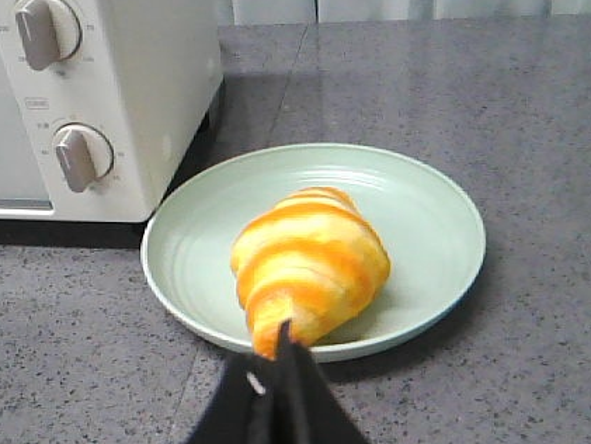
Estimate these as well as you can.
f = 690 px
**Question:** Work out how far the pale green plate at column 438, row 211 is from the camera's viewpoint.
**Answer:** Roughly 430 mm from the viewpoint.

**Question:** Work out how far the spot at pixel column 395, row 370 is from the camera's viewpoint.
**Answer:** Roughly 348 mm from the viewpoint.

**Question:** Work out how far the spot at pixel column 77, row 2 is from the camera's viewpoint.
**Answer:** Roughly 338 mm from the viewpoint.

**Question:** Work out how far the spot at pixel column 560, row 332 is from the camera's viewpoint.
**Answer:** Roughly 363 mm from the viewpoint.

